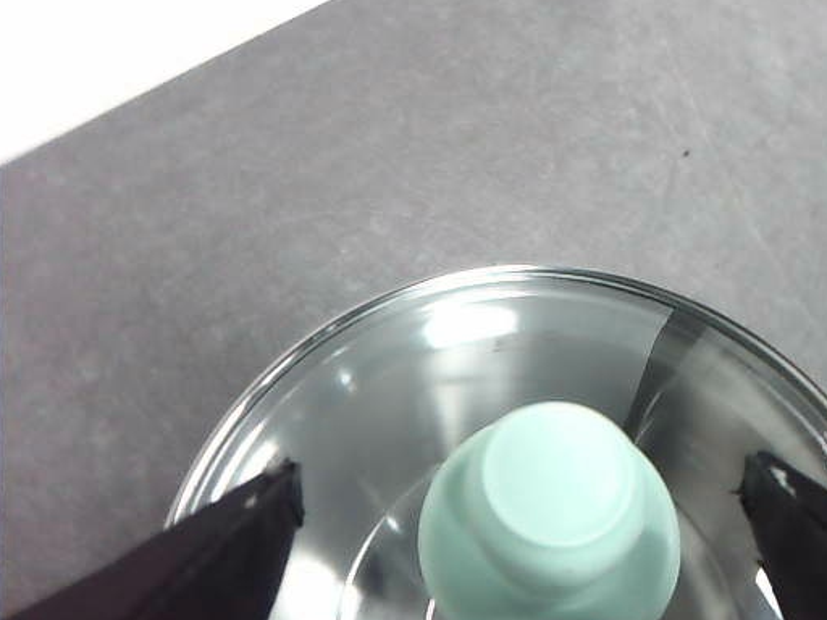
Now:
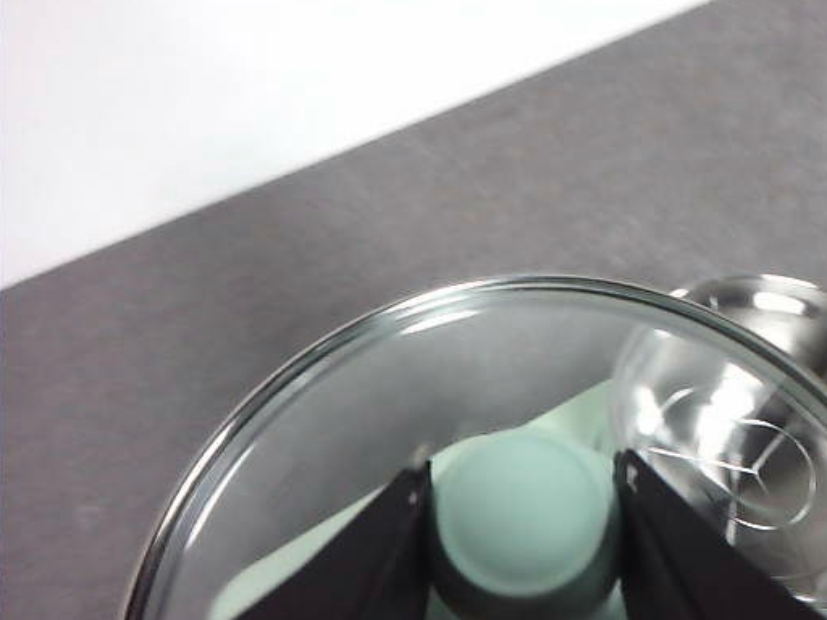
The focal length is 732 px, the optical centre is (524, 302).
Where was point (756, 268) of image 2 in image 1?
[550, 260]
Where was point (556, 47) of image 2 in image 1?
[253, 13]
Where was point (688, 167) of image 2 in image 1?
[448, 139]
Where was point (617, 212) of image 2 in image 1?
[352, 216]
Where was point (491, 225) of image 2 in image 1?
[161, 268]
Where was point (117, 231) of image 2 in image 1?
out of view
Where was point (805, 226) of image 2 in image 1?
[608, 191]
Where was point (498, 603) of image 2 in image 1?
moved
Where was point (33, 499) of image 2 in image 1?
out of view
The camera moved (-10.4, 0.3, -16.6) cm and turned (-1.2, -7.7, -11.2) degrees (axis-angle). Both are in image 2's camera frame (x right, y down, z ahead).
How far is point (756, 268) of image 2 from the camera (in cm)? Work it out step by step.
Same point in image 1: (550, 260)
Lens distortion: small
Corrected for the turn = (550, 260) rotated by (1.2, 7.7, 11.2) degrees = (658, 260)
Shift in x = 658 - 756 = -98 px
Pixels from centre = 658 - 524 = 134 px
Depth = (focal length * move right - pixels from centre * move ahead) / shift = (732 * (-10.4) - 134 * (-16.6)) / (-98) = (-7612.8 - (-2224.4)) / (-98) = -5388.4 / (-98) = 55.0 cm
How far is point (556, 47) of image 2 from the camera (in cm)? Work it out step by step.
Same point in image 1: (253, 13)
Lens distortion: small
Corrected for the turn = (253, 13) rotated by (1.2, 7.7, 11.2) degrees = (418, -31)
Shift in x = 418 - 556 = -138 px
Pixels from centre = 418 - 524 = -106 px
Depth = (focal length * move right - pixels from centre * move ahead) / shift = (732 * (-10.4) - (-106) * (-16.6)) / (-138) = (-7612.8 - 1759.6) / (-138) = -9372.4 / (-138) = 67.9 cm
